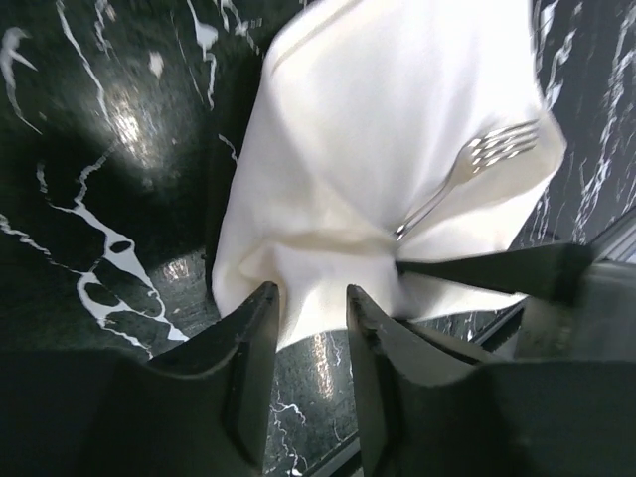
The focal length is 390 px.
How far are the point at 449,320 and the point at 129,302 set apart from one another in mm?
252

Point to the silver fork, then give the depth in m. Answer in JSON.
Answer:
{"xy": [484, 156], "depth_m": 0.260}

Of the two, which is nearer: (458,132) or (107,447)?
(107,447)

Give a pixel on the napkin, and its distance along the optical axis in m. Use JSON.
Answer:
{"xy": [388, 119], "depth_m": 0.203}

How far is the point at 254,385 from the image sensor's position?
80 millimetres

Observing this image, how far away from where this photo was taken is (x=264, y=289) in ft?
0.432

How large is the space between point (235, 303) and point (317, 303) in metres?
0.039

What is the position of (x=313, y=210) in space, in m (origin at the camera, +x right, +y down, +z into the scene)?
(-0.003, -0.015, 0.186)

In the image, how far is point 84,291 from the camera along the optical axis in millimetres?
140

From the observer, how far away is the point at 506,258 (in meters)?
0.160

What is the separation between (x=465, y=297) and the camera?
0.258m

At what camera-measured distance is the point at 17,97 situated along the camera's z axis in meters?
0.112

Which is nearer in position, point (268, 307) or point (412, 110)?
point (268, 307)

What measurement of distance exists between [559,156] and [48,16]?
0.303m

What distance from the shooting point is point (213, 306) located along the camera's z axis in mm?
176

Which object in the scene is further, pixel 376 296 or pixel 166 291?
pixel 376 296

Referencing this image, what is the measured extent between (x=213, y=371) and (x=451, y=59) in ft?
0.703

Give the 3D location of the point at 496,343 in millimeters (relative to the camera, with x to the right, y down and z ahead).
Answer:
(184, 105, 400)

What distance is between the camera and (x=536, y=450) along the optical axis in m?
0.029
